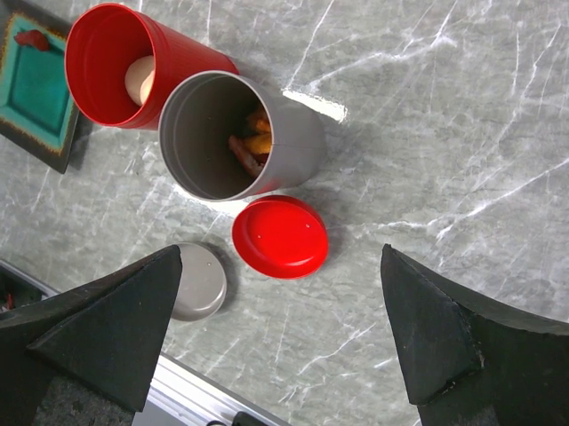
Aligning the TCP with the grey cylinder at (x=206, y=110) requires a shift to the left.
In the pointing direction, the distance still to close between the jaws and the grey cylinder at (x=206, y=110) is 21 cm.
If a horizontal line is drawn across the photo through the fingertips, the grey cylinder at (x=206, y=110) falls above it.
